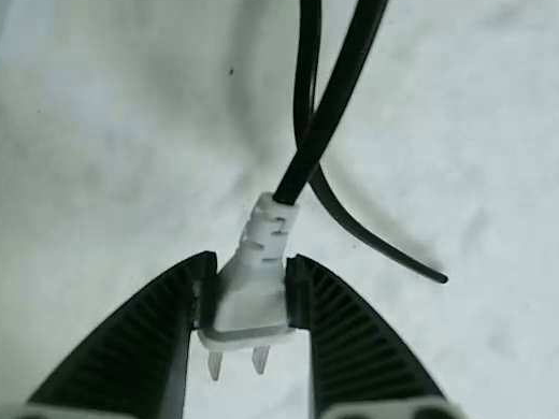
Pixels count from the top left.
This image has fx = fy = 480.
1. Compared with point 274,232, is point 406,356 closer to the camera? (Y/N)
Y
2. Let me check the distance from point 161,304 to the white two-prong plug at 252,304. Tell me briefly.
I get 24mm.
3. depth from camera for the white two-prong plug at 252,304
Tell me briefly.
The camera is 122mm from the white two-prong plug at 252,304.
4. Estimate the camera's range to point 3,333. Tell me briefly.
Somewhere near 182mm.
5. Point 462,80 — depth? Tell me briefly.
It's 140mm away.
6. How far back is point 376,306 relative to point 161,304, as seen by the camera? Tell me briefly.
Roughly 69mm.
7. what's the real distance point 406,356 to point 274,232
Tell me briefly.
The distance is about 42mm.
